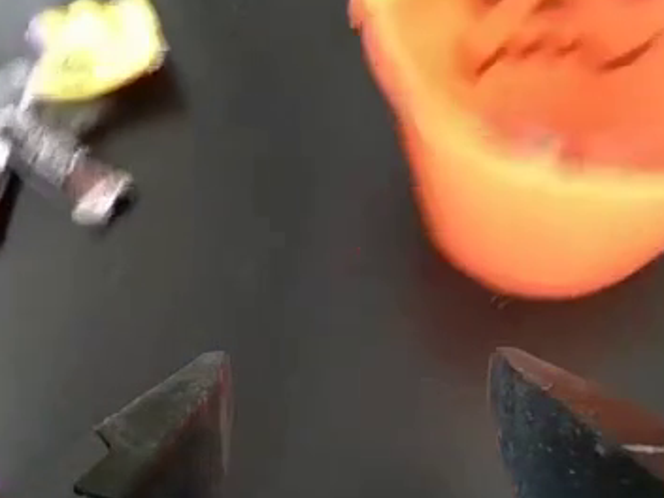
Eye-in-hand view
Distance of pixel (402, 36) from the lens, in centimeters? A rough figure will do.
23 cm
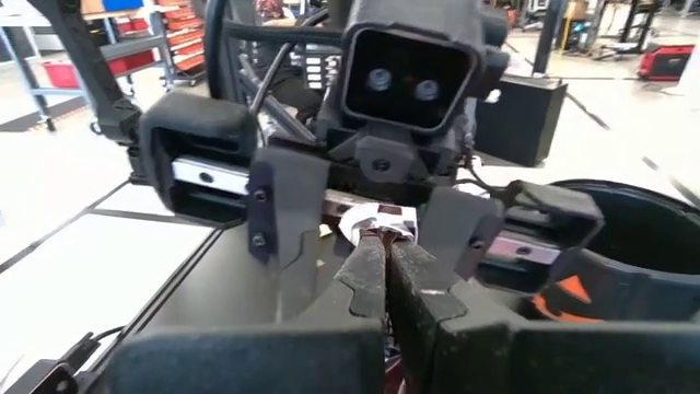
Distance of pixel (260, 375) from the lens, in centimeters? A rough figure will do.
4 cm
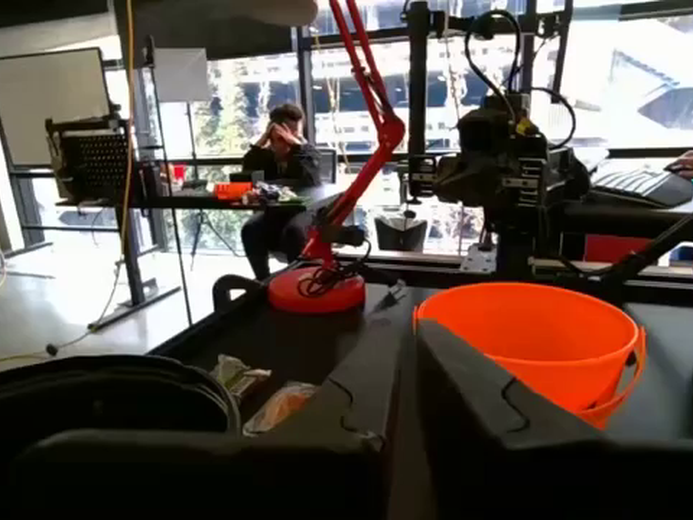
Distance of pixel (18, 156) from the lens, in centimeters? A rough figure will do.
382 cm
